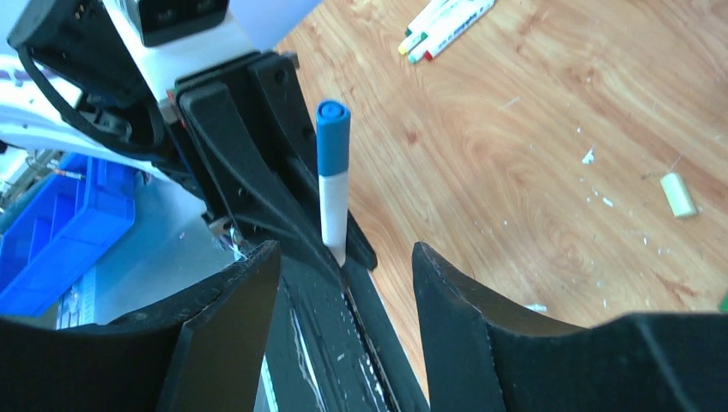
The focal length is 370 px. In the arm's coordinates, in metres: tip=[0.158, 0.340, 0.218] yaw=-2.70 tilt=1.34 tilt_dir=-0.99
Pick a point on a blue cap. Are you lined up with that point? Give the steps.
Blue cap: pixel (332, 112)
Going straight down, the gripper lands at: (479, 317)
Error right in the picture ~ 0.018 m (as if seen from straight overhead; perspective puts the point's pixel left of the landing spot)
Error up in the picture ~ 0.037 m
Picture right, in the arm's axes = (cos(yaw), sin(yaw)) = (cos(-2.70), sin(-2.70)) = (-0.904, -0.427)
Picture up, in the arm's axes = (-sin(yaw), cos(yaw)) = (0.427, -0.904)
Move = error right * picture right + error up * picture up = 0.018 * (-0.904, -0.427) + 0.037 * (0.427, -0.904) = (0.000, -0.041) m
Goal = tip + move = (0.158, 0.340) + (0.000, -0.041) = (0.158, 0.299) m
Length of the move = sqrt(0.000**2 + (-0.041)**2) = 0.041 m
Lined up (within 0.02 m)? 0.041 >= 0.02, so no
